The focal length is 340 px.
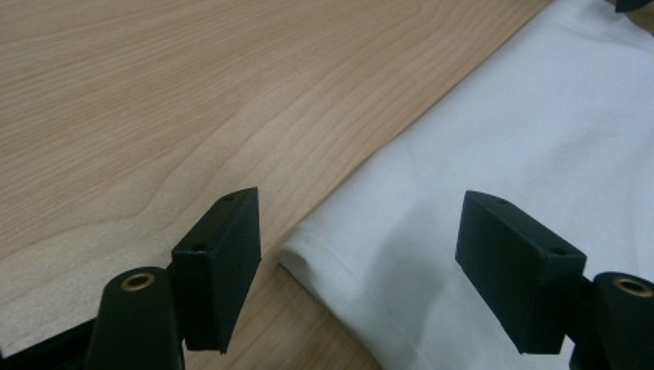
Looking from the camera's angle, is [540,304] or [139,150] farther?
[139,150]

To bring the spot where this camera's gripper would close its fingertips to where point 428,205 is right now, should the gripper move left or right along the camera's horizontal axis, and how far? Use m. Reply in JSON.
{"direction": "right", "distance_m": 0.027}

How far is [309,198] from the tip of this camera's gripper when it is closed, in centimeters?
2.7

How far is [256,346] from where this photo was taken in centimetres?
10.4

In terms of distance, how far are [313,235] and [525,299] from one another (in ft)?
0.20

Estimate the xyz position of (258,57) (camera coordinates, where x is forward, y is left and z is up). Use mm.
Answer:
(170, 35, 65)

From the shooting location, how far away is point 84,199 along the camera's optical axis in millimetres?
115

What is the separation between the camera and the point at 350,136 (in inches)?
6.15

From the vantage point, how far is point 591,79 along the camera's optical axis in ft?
0.62

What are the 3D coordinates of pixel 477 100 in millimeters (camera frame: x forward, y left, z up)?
(167, -75, 42)

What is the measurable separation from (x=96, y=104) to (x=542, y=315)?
0.17m

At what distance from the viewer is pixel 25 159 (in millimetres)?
118

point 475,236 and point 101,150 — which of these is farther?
point 101,150

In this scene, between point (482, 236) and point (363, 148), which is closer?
point (482, 236)

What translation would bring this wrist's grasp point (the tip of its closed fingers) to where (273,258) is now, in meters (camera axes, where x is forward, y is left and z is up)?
(0.006, 0.029, -0.018)

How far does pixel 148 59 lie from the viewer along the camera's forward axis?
15.4cm

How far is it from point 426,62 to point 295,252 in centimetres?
14.8

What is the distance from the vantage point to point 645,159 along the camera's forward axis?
6.64 inches

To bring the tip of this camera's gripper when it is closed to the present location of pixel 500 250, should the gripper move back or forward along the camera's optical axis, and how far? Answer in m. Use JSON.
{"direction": "back", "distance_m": 0.036}

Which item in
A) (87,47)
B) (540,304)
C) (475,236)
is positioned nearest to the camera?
(540,304)

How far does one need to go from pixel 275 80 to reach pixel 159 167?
69 millimetres

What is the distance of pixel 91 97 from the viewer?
13.7 centimetres

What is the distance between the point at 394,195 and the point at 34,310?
0.391 feet

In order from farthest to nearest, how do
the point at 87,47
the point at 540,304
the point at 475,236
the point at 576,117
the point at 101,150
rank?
the point at 576,117, the point at 87,47, the point at 101,150, the point at 475,236, the point at 540,304

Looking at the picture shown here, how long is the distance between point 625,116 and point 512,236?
16.6 cm

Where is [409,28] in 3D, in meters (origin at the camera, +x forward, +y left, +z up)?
(0.212, -0.052, 0.100)

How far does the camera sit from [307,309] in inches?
4.45
